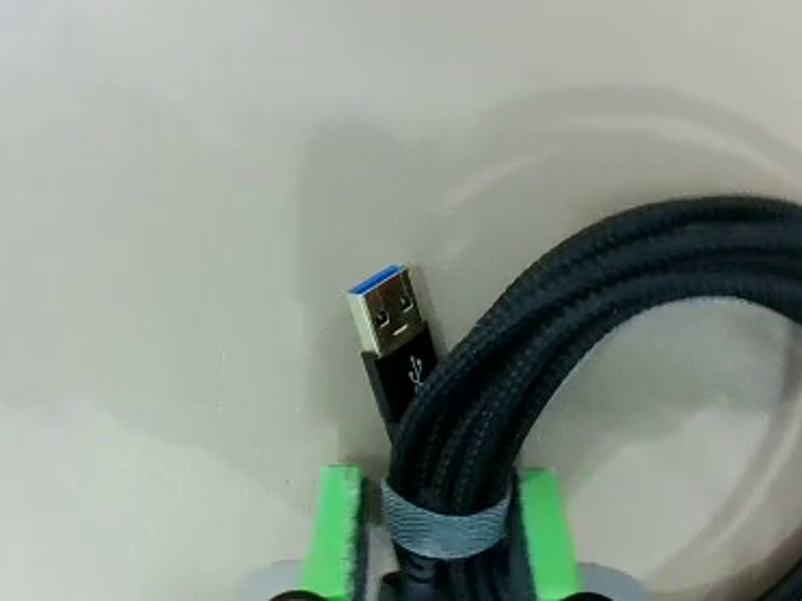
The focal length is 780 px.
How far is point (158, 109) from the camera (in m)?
0.14
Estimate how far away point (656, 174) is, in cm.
13.9
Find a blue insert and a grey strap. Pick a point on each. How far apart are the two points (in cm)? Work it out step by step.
Blue insert: pixel (377, 279), depth ≈ 13.9 cm
Grey strap: pixel (437, 524), depth ≈ 13.9 cm
Difference in the image plane ≈ 4.5 cm
Depth difference = 13.9 - 13.9 = 0.0 cm
Distance = √(difference in the image plane² + depth difference²) = √(4.5² + 0.0²) = 4.5 cm
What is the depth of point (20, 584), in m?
0.17
